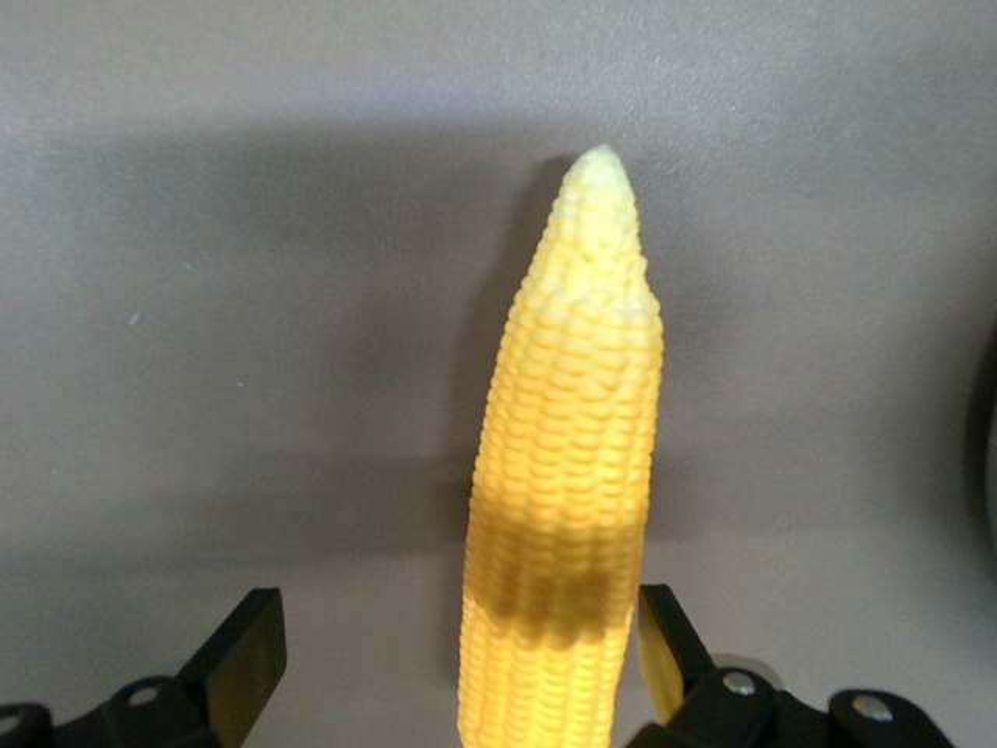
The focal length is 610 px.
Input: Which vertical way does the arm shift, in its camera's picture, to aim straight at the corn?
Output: up
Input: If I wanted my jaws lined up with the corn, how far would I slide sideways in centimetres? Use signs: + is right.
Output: +2.4
